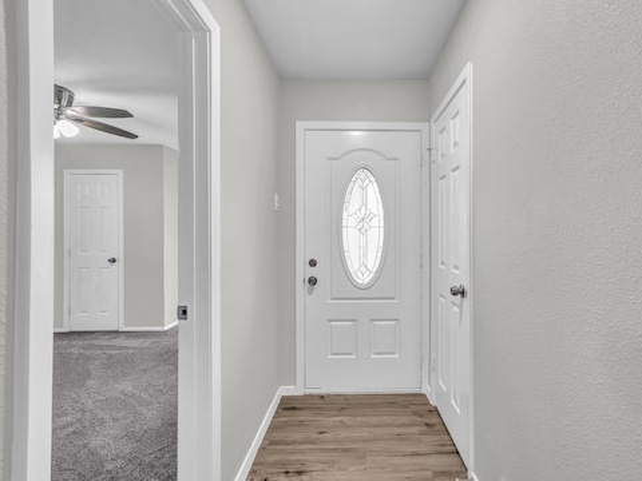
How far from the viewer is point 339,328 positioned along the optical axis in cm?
301

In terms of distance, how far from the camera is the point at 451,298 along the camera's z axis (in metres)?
2.28

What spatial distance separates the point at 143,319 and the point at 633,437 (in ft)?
17.8

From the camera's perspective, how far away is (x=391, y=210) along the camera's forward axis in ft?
9.72

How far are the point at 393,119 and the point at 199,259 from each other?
195 cm

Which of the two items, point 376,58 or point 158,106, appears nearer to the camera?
point 376,58

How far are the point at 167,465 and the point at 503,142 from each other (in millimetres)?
2205

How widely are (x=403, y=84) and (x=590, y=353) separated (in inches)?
98.1

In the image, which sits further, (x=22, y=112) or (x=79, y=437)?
(x=79, y=437)

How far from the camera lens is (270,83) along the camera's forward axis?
2.72m

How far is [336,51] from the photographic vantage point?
2.57 meters

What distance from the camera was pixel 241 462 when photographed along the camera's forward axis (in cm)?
198

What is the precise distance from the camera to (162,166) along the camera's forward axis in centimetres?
535

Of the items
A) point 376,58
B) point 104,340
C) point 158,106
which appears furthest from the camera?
point 104,340

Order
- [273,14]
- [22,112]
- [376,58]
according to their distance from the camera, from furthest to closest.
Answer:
[376,58] > [273,14] > [22,112]

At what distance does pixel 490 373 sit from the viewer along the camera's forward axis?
1.64 metres

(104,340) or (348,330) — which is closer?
(348,330)

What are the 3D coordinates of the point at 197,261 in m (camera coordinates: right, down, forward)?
(-0.46, 0.08, 1.58)

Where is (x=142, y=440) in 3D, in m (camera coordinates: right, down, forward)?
(-1.00, 1.14, 2.42)

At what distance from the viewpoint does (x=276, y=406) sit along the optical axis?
9.23 feet

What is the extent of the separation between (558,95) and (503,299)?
0.77 m

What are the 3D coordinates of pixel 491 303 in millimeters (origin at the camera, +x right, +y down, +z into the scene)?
(711, 264, 1621)

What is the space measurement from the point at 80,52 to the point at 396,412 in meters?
3.13
